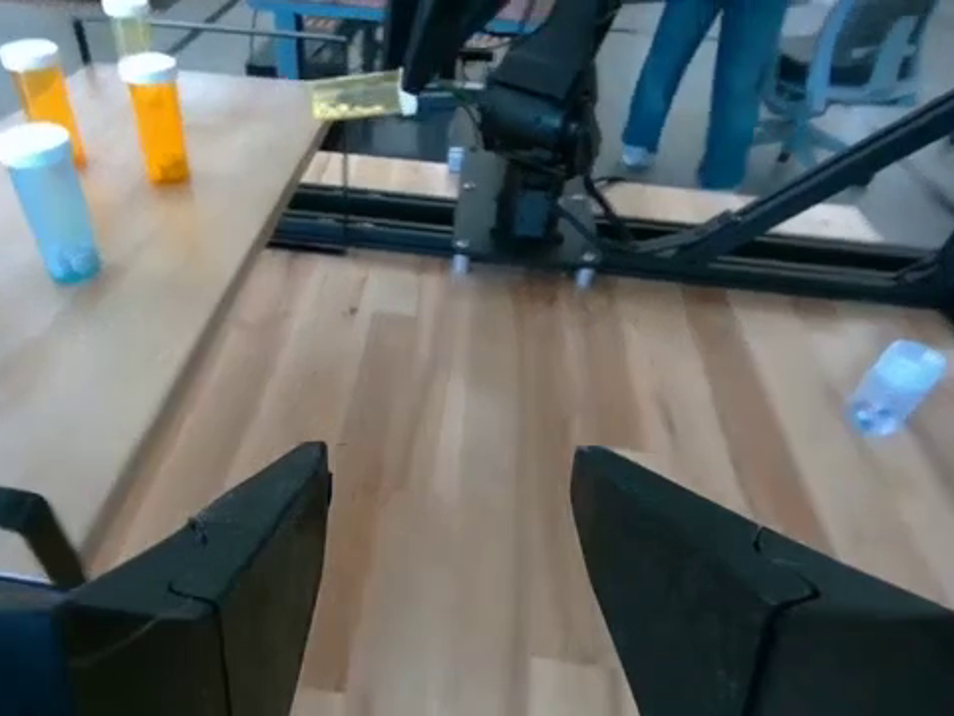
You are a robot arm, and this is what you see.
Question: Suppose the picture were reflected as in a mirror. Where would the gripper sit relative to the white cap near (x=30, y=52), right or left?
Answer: Left.

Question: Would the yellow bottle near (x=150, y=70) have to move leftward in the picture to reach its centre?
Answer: No.

